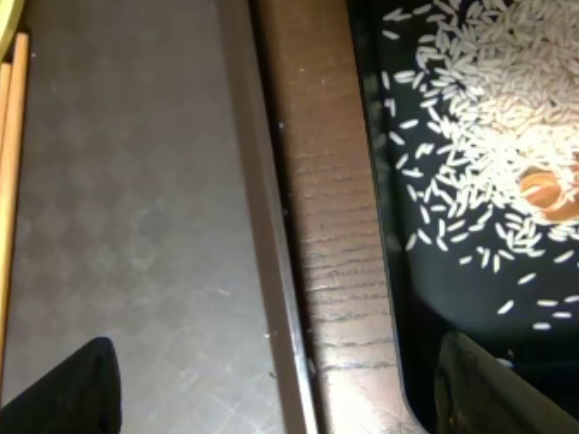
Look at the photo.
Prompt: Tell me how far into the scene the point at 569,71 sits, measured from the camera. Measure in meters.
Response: 0.193 m

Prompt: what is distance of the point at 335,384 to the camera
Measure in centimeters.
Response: 22.8 cm

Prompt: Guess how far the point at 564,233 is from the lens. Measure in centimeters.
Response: 20.4 cm

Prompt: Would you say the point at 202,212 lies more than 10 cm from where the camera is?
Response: yes

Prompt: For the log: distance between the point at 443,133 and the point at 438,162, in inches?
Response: 0.4 in

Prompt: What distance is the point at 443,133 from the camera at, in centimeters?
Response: 20.3 cm

